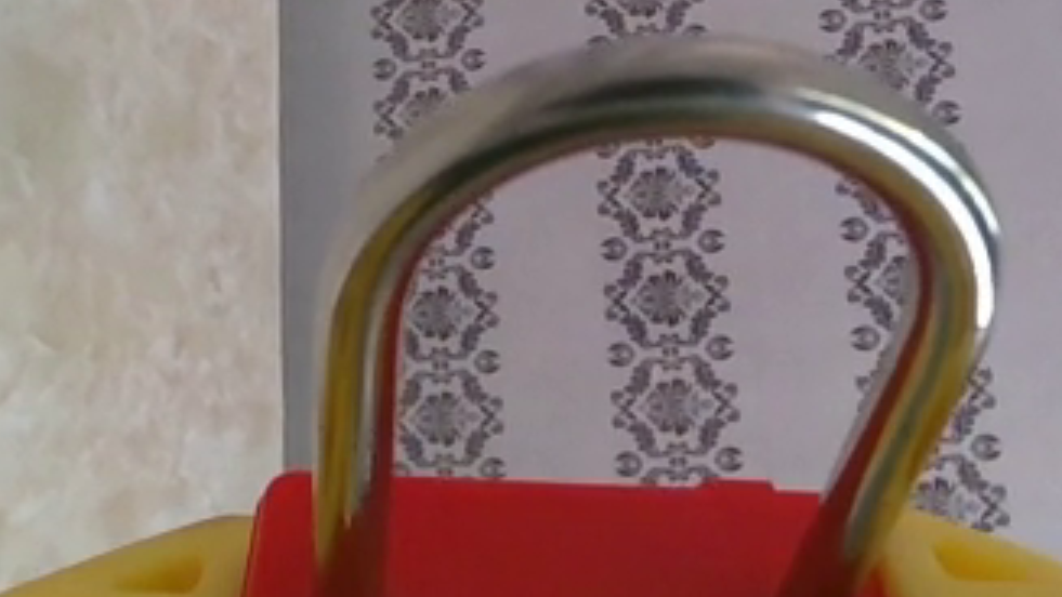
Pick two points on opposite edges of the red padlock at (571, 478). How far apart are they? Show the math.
Real size ≈ 3.2 cm
Edges: (322, 432), (884, 537)
Apparent size = √((884 - 322)² + (537 - 432)²) = 572 px
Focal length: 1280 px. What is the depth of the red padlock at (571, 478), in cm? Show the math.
Distance from the camera = focal length × real size / apparent size = 1280 × 3.2 / 572 = 7.2 cm
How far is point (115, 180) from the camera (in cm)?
54.2
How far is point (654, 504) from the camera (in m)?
0.083
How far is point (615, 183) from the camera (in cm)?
73.8
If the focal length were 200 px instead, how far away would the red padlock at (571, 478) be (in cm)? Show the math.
Distance from the camera = focal length × real size / apparent size = 200 × 3.2 / 572 = 1.1 cm
